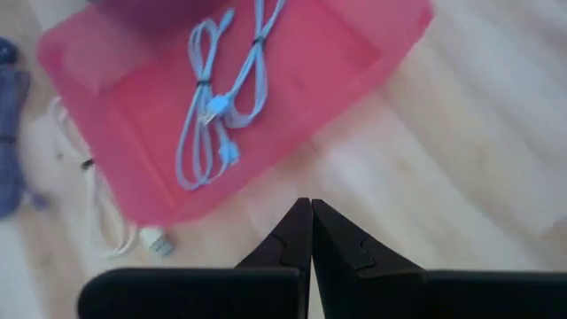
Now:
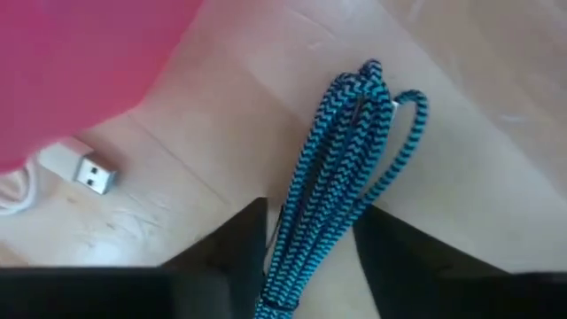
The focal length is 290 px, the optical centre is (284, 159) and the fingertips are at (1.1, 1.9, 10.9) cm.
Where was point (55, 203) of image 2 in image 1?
[129, 257]
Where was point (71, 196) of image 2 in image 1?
[140, 255]
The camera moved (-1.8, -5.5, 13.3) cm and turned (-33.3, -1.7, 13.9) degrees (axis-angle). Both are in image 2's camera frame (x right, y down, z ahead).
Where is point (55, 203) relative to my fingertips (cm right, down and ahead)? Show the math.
In image 1: (129, 257)
Lens distortion: small
Without the rotation = (129, 257) rotated by (33.3, 1.7, -13.9) degrees = (154, 116)
Shift in x = 154 - 55 = 99 px
Pixels from centre = 154 - 284 = -130 px
Depth = (focal length × move right - pixels from centre × move ahead) / shift = (290 × (-1.8) - (-130) × 13.3) / 99 = (-522 - (-1729)) / 99 = 1207 / 99 = 12.2 cm
Right of the camera ≈ -9.8 cm
Down from the camera ≈ 1.9 cm
From the fingertips = (right, down, depth) - fingertips = (-9.8, 1.9, 12.2) - (1.1, 1.9, 10.9) = (-10.9, 0.0, 1.3) cm
Between the fingers? no
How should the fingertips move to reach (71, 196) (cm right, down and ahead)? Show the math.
In image 1: (140, 255)
Lens distortion: small
Without the rotation = (140, 255) rotated by (33.3, 1.7, -13.9) degrees = (163, 112)
Shift in x = 163 - 71 = 92 px
Pixels from centre = 163 - 284 = -121 px
Depth = (focal length × move right - pixels from centre × move ahead) / shift = (290 × (-1.8) - (-121) × 13.3) / 92 = (-522 - (-1609.3)) / 92 = 1087.3 / 92 = 11.8 cm
Right of the camera = (x - centre x) × depth / focal length = (71 - 284) × 11.8 / 290 = -8.7 cm
Down from the camera = (y - centre y) × depth / focal length = (196 - 159) × 11.8 / 290 = 1.5 cm
From the fingertips = (right, down, depth) - fingertips = (-8.7, 1.5, 11.8) - (1.1, 1.9, 10.9) = (-9.8, -0.4, 0.9) cm
Between the fingers? no
